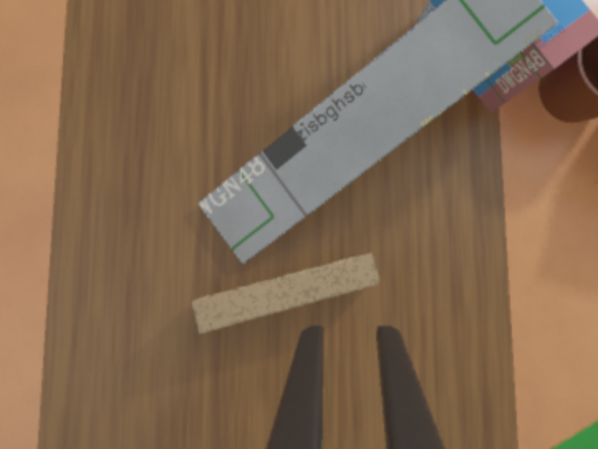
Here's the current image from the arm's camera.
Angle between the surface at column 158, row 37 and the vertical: 90 deg
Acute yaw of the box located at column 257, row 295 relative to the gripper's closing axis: 15 deg
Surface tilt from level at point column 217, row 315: 0 deg
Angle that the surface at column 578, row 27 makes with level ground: 0 deg
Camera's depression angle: 84 deg
